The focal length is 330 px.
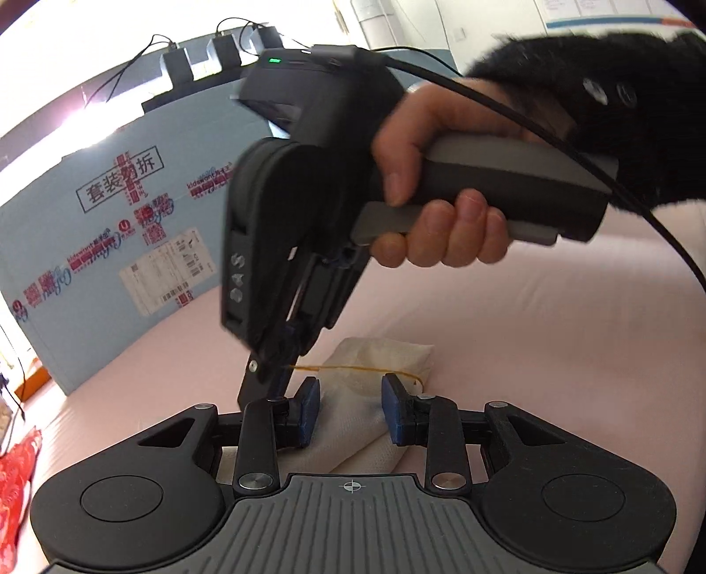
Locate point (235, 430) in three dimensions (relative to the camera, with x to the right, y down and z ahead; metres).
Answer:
(-0.036, 0.038, 0.092)

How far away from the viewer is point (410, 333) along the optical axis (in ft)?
0.74

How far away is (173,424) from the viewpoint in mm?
80

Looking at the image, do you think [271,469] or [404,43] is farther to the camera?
[404,43]

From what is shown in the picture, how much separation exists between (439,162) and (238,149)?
400 millimetres

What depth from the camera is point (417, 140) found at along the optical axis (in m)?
0.13

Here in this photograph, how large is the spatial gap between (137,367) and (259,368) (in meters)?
0.24

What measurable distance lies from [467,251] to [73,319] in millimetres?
471

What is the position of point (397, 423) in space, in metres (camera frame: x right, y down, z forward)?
(0.014, 0.038, 0.103)

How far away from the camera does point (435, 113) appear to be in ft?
0.43

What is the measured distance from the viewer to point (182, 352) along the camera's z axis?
1.034 feet

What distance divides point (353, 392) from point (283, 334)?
0.06 metres

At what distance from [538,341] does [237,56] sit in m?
0.56

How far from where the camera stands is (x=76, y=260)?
319 millimetres

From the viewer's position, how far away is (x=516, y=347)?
0.18 metres

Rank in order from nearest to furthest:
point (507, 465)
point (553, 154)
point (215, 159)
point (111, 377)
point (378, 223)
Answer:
point (507, 465) → point (553, 154) → point (378, 223) → point (111, 377) → point (215, 159)

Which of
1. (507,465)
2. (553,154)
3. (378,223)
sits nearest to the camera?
(507,465)

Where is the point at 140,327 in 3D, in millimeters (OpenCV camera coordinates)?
(-302, 30, 395)

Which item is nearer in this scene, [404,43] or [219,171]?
[219,171]

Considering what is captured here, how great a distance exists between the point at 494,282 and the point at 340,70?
0.611 feet

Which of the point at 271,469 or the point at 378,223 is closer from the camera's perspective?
the point at 271,469

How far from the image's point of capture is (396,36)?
5.041ft

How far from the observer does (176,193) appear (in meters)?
0.39
